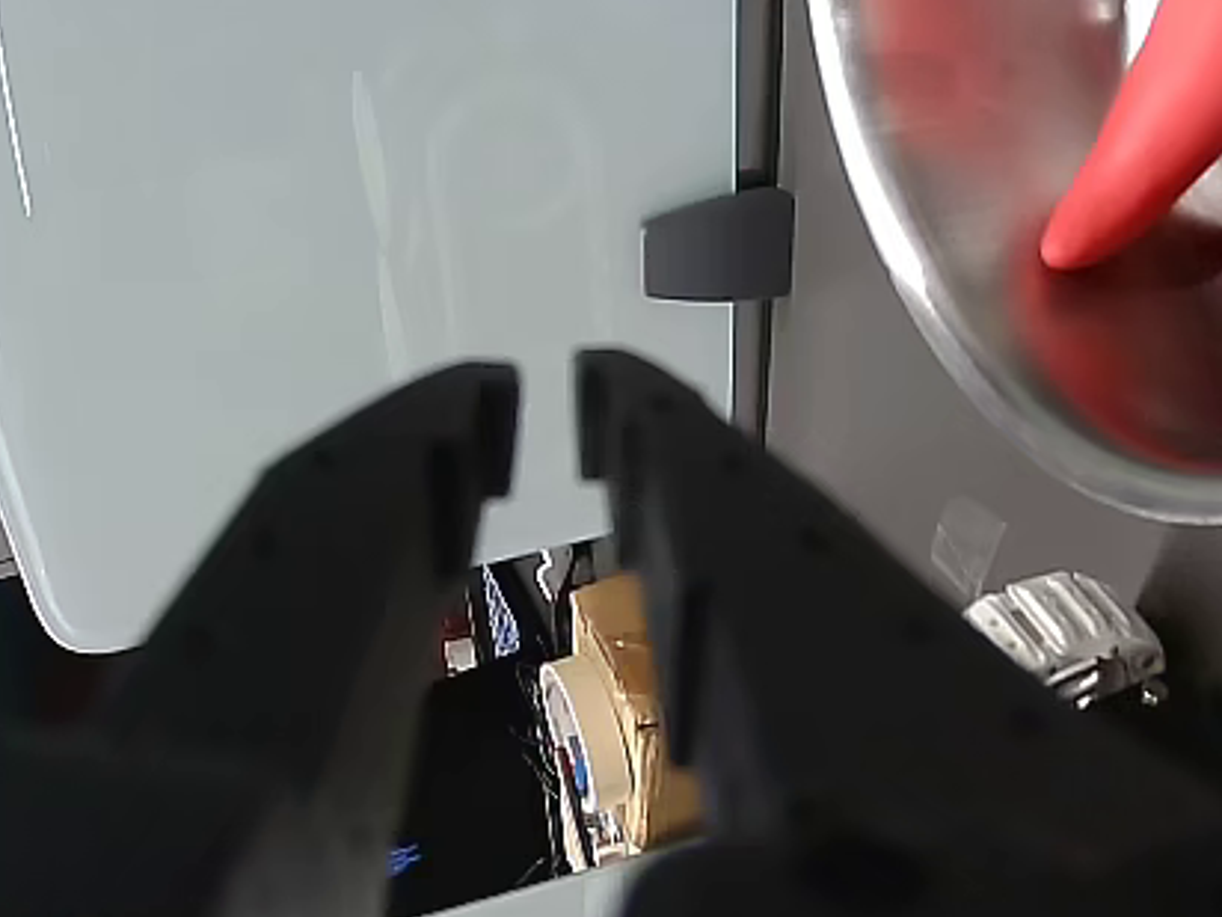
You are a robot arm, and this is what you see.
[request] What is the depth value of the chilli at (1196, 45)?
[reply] 26.6 centimetres.
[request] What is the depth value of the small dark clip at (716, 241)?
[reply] 56.9 centimetres.
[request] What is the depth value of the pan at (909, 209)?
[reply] 31.6 centimetres.
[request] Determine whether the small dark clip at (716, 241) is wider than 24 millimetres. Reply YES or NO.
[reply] YES.
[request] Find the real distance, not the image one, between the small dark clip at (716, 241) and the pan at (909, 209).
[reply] 25.8 centimetres.
